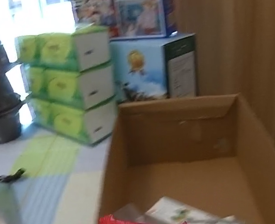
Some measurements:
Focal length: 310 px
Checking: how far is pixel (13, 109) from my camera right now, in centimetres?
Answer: 73.2 cm
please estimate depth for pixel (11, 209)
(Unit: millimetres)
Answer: 483 mm
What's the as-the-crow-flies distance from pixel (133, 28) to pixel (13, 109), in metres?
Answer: 0.347 m
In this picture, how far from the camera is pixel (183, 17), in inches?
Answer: 29.9 in
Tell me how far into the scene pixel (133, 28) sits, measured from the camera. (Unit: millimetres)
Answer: 679 mm
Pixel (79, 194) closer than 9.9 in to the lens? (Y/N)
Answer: N
